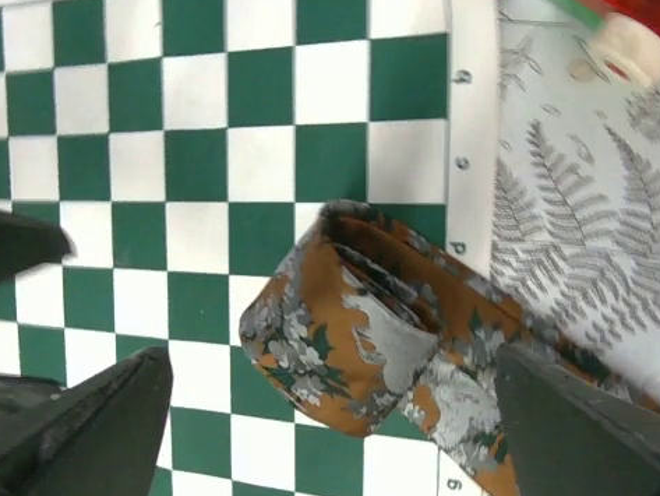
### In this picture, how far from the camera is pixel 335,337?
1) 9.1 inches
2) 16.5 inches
1

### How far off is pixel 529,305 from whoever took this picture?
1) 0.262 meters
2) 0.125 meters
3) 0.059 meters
1

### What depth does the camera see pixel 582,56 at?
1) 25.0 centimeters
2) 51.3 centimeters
1

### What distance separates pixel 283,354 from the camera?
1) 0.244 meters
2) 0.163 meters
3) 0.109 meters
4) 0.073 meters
1

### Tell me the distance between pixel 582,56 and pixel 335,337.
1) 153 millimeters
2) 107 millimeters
1

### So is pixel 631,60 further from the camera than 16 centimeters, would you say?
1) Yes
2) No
1

